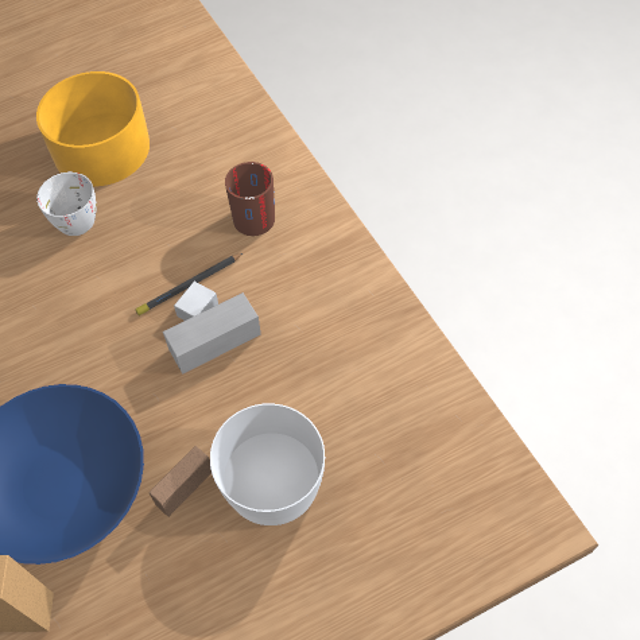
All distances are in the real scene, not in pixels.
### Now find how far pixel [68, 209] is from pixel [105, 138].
0.13 meters.

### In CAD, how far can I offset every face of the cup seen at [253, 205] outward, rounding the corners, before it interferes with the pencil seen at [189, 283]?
0.03 meters.

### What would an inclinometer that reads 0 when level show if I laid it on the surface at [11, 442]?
37°.

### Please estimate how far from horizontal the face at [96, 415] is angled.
43°.

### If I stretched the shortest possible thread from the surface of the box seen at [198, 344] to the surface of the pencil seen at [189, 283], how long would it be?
0.06 meters.

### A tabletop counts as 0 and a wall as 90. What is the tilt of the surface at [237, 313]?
0°.

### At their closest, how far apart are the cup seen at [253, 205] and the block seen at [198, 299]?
0.10 meters.

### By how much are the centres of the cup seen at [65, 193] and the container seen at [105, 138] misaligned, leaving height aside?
0.12 meters.

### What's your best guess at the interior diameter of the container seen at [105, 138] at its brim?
0.12 meters.

